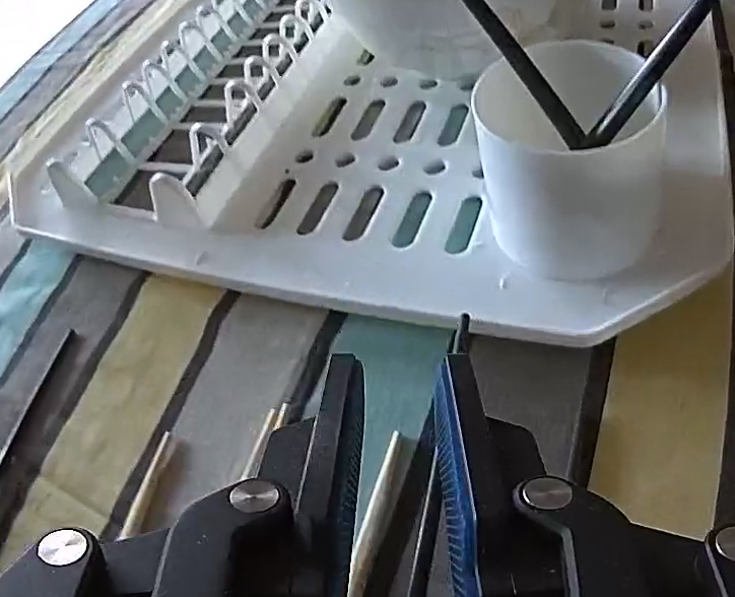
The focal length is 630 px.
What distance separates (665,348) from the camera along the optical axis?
0.206 meters

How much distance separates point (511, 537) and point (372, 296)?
16.0cm

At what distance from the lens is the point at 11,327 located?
29.0cm

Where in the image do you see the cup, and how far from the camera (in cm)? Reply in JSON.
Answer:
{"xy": [566, 178], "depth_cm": 18.1}

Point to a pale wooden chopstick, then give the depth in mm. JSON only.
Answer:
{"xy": [374, 516], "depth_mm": 197}

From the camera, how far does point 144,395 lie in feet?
0.811

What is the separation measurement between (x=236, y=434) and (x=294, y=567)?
0.524ft

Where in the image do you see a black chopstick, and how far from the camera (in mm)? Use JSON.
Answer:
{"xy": [462, 335], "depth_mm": 216}

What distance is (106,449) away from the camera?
23.6cm

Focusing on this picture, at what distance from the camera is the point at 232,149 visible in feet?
0.958

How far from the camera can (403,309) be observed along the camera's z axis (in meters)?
0.224

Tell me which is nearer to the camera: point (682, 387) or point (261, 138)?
point (682, 387)

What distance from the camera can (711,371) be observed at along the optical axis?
7.73 inches

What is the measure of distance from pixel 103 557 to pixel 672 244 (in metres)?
0.206

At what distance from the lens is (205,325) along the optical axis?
26.1 centimetres

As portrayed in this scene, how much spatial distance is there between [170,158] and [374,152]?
0.122 meters

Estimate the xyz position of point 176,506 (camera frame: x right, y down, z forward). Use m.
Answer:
(-0.070, 0.078, 0.215)

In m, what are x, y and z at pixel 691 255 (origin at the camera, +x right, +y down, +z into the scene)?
(0.115, -0.013, 0.202)

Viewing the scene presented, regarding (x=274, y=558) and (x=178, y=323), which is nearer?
(x=274, y=558)

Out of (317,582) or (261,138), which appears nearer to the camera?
(317,582)
